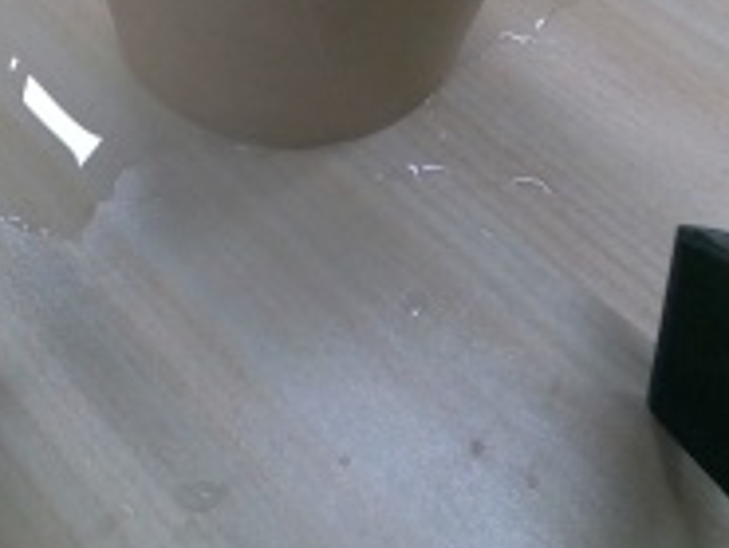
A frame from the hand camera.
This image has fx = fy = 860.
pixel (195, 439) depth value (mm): 99
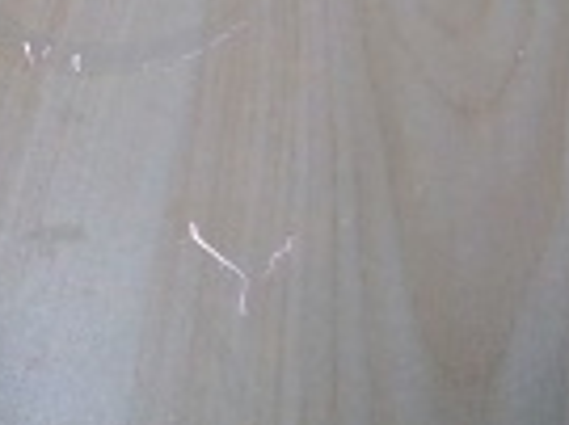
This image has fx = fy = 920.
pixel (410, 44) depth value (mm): 127
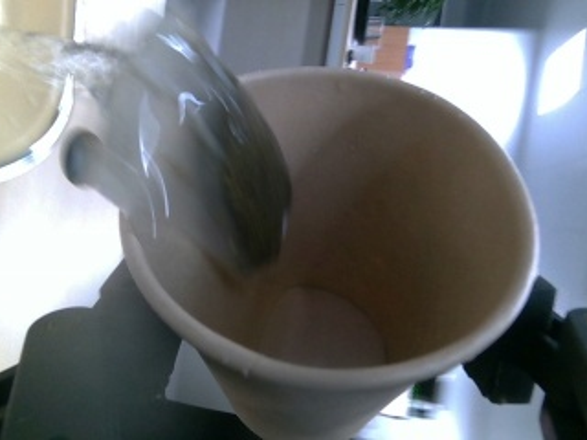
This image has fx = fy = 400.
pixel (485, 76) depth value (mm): 2126
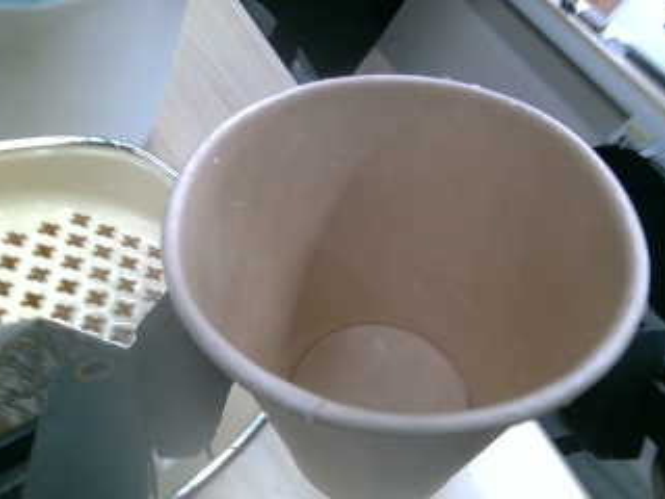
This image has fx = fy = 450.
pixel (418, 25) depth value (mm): 1625
